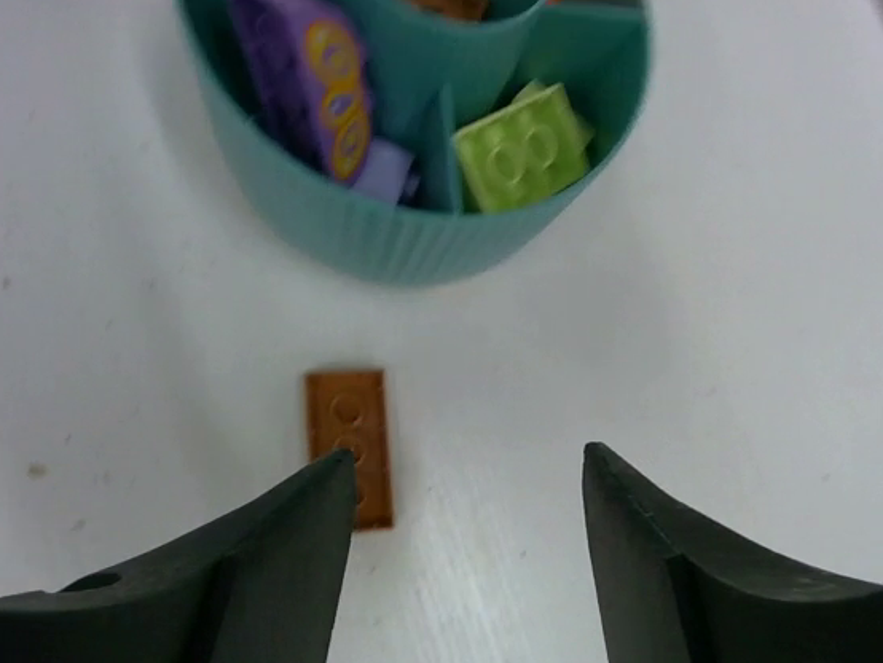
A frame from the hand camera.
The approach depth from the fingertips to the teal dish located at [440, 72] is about 3.8 inches.
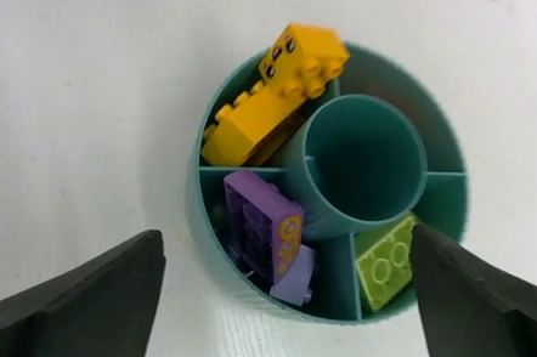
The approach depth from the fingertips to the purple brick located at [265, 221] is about 1.5 inches.
